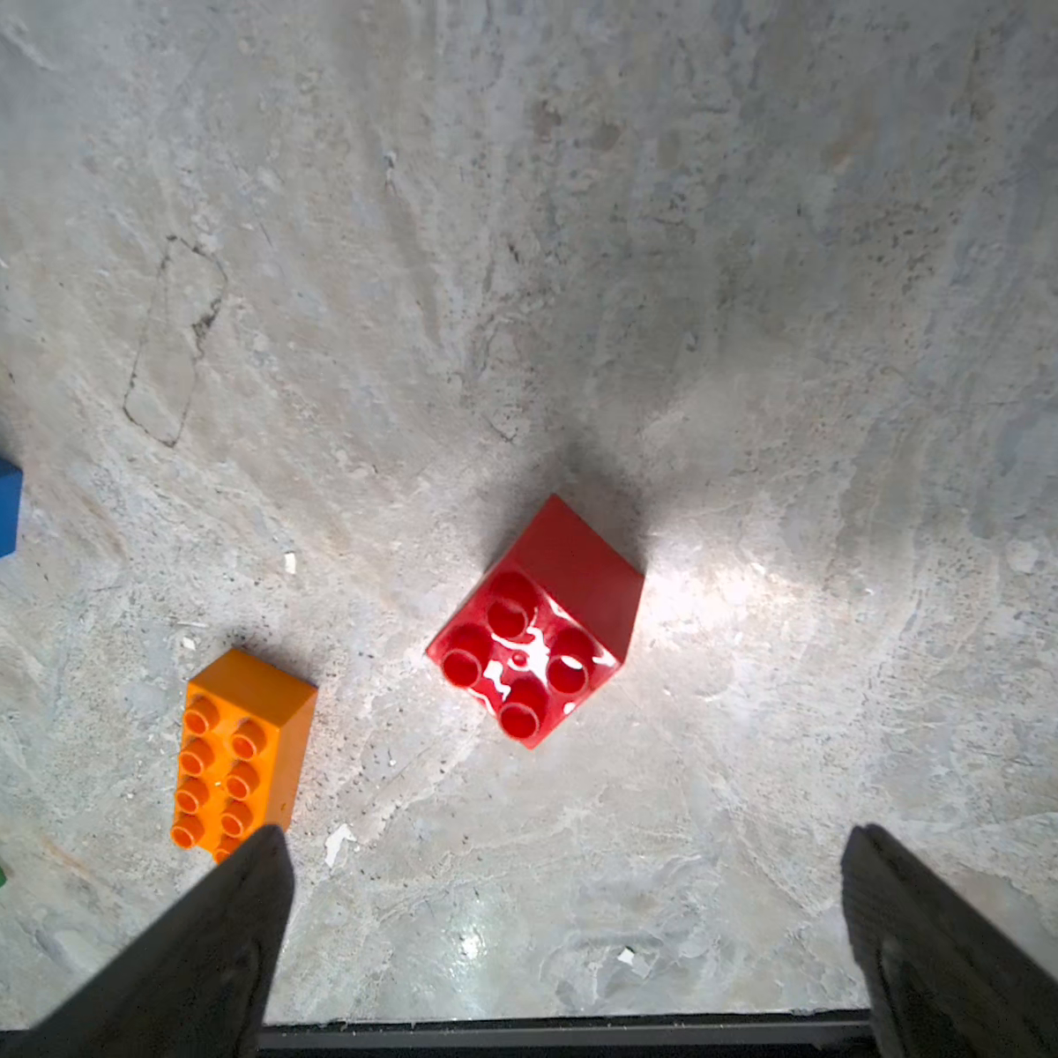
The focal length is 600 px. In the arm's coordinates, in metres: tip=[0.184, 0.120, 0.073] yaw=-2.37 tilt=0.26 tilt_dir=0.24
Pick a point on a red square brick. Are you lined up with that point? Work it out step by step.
Red square brick: pixel (537, 633)
Spot straight below the gripper: (622, 633)
Error right in the picture ≈ -0.015 m
Error up in the picture ≈ 0.016 m
Picture right, in the arm's axes = (cos(yaw), sin(yaw)) = (cos(-2.37), sin(-2.37)) = (-0.717, -0.697)
Picture up, in the arm's axes = (-sin(yaw), cos(yaw)) = (0.697, -0.717)
Move = error right * picture right + error up * picture up = -0.015 * (-0.717, -0.697) + 0.016 * (0.697, -0.717) = (0.022, -0.001) m
Goal = tip + move = (0.184, 0.120) + (0.022, -0.001) = (0.206, 0.119) m
Distance to move = sqrt(0.022^2 + (-0.001)^2) = 0.022 m
Lined up (within 0.02 m)? 0.022 >= 0.02, so no
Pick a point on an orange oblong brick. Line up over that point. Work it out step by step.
Orange oblong brick: pixel (237, 751)
Spot straight below the gripper: (622, 633)
Error right in the picture ≈ -0.115 m
Error up in the picture ≈ -0.043 m
Picture right, in the arm's axes = (cos(yaw), sin(yaw)) = (cos(-2.37), sin(-2.37)) = (-0.717, -0.697)
Picture up, in the arm's axes = (-sin(yaw), cos(yaw)) = (0.697, -0.717)
Move = error right * picture right + error up * picture up = -0.115 * (-0.717, -0.697) + (-0.043) * (0.697, -0.717) = (0.052, 0.111) m
Goal = tip + move = (0.184, 0.120) + (0.052, 0.111) = (0.236, 0.231) m
Distance to move = sqrt(0.052^2 + 0.111^2) = 0.123 m
Lined up before the move (within 0.02 m)? 0.123 >= 0.02, so no
